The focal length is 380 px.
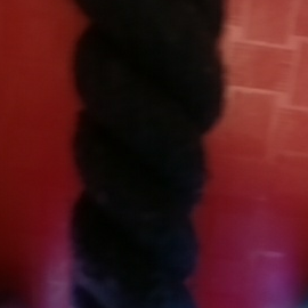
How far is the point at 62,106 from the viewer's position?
6.4 centimetres

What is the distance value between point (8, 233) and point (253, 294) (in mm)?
46

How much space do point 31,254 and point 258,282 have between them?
0.136 feet

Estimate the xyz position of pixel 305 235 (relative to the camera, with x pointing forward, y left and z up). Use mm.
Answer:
(65, -27, -14)

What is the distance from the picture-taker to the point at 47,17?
62mm

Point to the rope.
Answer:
(143,184)

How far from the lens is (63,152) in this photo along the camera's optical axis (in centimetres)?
6.5

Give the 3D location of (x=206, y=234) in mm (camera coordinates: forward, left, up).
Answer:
(65, -9, -14)

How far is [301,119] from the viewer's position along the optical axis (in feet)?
0.206

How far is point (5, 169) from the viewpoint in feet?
0.214

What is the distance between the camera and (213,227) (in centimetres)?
6.5

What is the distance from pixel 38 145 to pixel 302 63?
0.046 meters

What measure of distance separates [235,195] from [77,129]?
29 millimetres

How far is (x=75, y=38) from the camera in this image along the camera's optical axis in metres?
0.062

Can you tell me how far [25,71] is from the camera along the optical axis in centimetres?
6.3
